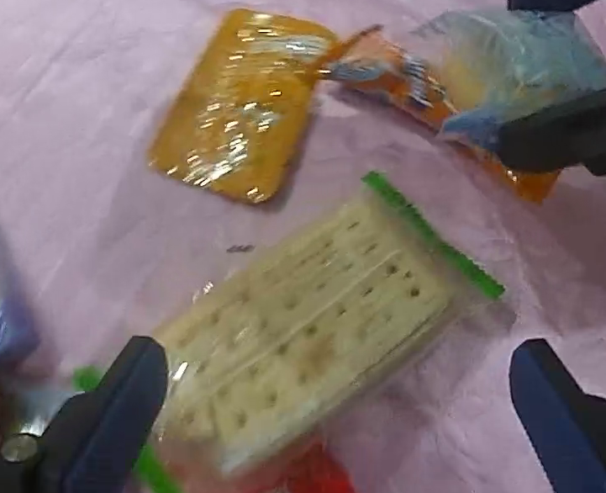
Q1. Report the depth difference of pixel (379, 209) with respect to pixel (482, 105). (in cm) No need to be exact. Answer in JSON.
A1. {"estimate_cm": 4}

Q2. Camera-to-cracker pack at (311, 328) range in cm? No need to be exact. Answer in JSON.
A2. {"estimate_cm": 16}

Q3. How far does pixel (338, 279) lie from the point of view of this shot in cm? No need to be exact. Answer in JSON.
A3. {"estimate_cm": 16}

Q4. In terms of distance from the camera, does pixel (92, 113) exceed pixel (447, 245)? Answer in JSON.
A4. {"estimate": true}

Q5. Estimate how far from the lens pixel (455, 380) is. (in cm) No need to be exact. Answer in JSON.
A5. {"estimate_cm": 18}

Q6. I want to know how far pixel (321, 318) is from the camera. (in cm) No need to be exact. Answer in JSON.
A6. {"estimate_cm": 16}

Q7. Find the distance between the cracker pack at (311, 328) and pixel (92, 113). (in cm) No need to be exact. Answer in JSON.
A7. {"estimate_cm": 16}

